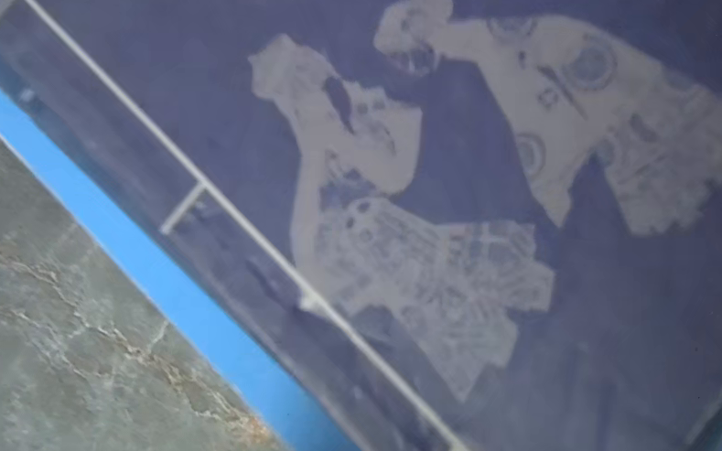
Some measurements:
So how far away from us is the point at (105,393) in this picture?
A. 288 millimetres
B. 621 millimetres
A.
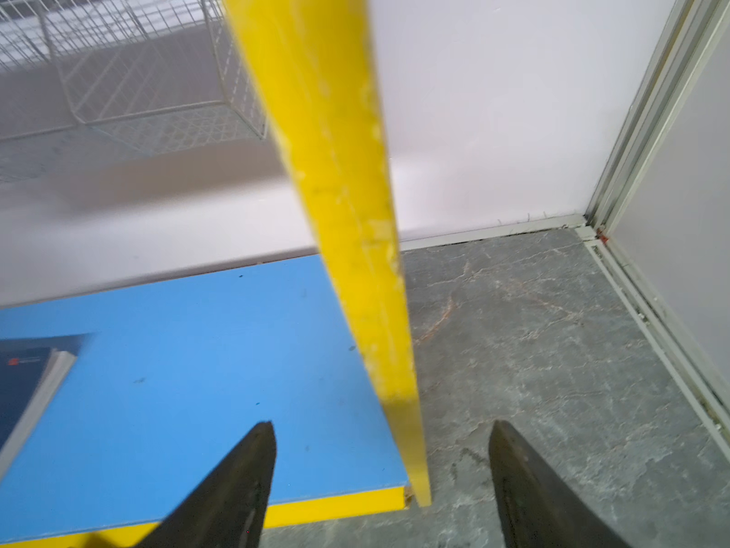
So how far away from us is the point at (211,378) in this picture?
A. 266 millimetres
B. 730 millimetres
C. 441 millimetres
A.
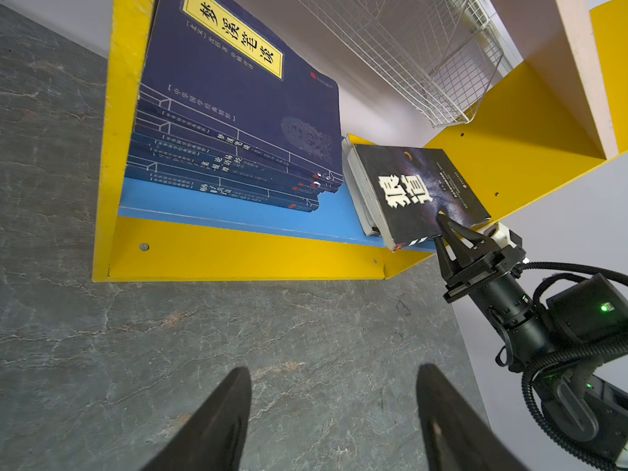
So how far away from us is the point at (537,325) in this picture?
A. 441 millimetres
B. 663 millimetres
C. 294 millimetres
C.
